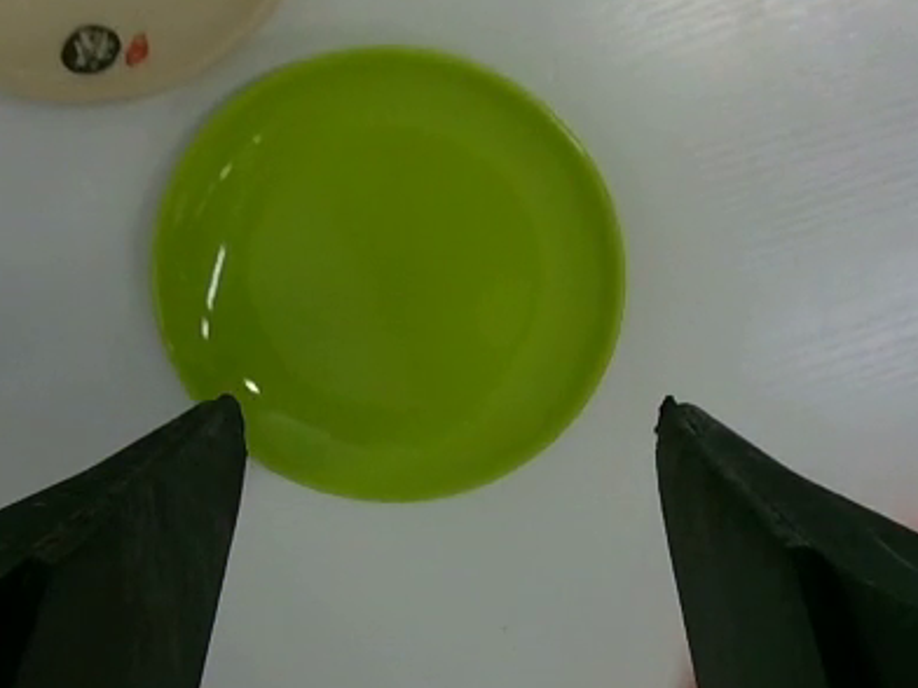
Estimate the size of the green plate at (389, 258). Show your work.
Actual size ≈ 15.0 cm
Opposite edges: (155, 274), (624, 274)
Size in pixels = 624 − 155 = 469 px
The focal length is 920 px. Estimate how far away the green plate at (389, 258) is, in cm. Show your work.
Depth = focal length × actual size ÷ size in pixels = 920 × 15.0 ÷ 469 = 29.4 cm
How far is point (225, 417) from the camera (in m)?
0.141
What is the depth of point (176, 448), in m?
0.120
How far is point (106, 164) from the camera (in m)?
0.295
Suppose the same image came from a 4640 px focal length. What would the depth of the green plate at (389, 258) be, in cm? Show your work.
Depth = focal length × actual size ÷ size in pixels = 4640 × 15.0 ÷ 469 = 148.4 cm
